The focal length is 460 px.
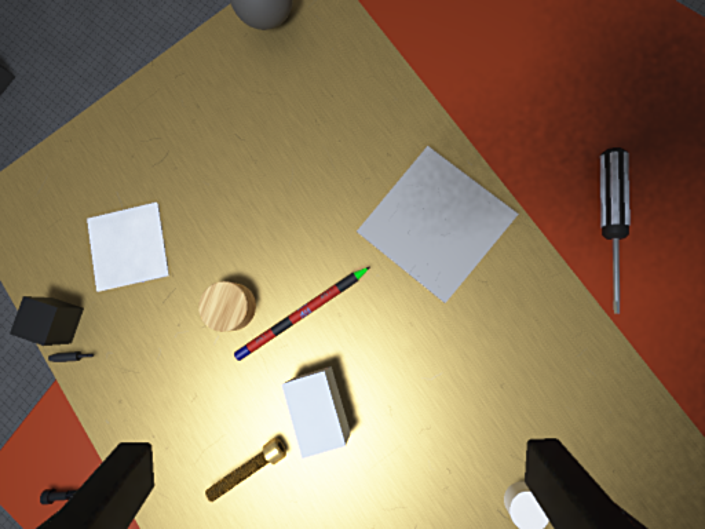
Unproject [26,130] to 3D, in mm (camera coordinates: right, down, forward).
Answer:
(-819, -338, 1168)

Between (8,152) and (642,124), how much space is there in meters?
1.361

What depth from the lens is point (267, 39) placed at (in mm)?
439

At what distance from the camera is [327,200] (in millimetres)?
416

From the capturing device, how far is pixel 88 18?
1185 millimetres

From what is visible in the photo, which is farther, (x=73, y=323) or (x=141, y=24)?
(x=141, y=24)

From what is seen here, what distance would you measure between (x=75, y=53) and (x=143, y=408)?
1.139 m

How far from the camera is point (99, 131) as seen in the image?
44.7 cm

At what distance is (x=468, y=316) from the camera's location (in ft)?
1.286

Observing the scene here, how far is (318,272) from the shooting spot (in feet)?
1.343

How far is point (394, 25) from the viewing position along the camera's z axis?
1.404 ft

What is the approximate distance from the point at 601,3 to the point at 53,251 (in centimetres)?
54.8

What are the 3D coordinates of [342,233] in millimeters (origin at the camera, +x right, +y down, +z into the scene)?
(-9, -27, 411)

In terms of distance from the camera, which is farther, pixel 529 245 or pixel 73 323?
pixel 73 323

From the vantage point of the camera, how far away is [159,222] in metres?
0.427

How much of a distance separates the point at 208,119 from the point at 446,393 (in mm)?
328

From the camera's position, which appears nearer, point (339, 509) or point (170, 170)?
point (339, 509)

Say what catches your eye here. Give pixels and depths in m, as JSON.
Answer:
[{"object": "screwdriver", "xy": [614, 207], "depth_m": 0.370}, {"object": "pen", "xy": [299, 314], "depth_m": 0.397}, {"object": "bolt", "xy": [248, 469], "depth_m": 0.383}, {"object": "block", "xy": [316, 412], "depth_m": 0.359}, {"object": "tile", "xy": [437, 223], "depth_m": 0.399}, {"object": "cylinder", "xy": [226, 306], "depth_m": 0.389}]
